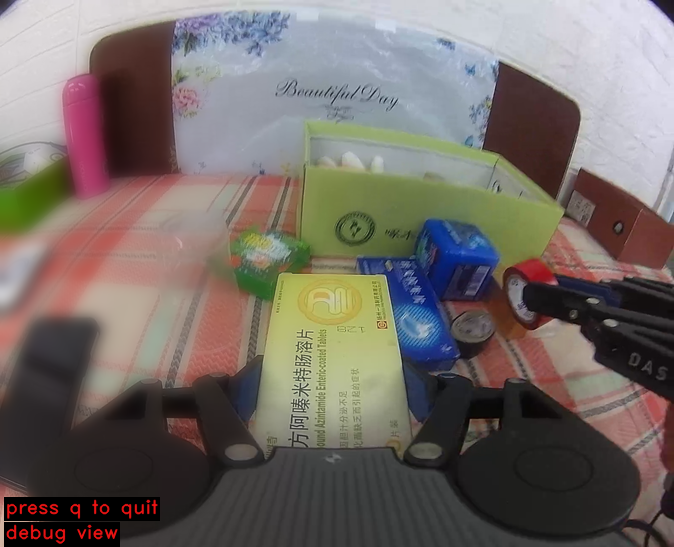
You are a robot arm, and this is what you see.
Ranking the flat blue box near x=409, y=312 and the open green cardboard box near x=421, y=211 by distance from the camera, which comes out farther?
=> the open green cardboard box
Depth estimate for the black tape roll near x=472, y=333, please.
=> 213 millimeters
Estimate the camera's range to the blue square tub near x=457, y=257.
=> 231 millimeters
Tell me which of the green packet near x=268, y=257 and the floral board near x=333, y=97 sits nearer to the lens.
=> the green packet
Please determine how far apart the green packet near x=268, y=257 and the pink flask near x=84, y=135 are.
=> 374 millimeters
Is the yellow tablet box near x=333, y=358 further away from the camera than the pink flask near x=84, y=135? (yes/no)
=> no
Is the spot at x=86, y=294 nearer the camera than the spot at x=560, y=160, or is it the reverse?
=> the spot at x=86, y=294
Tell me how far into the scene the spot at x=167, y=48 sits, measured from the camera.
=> 307 millimeters
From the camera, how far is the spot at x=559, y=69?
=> 347 millimeters
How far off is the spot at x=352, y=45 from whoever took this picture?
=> 336 millimeters
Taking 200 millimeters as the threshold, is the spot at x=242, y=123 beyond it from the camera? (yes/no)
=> yes
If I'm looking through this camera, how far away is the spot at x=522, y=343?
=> 233 millimeters
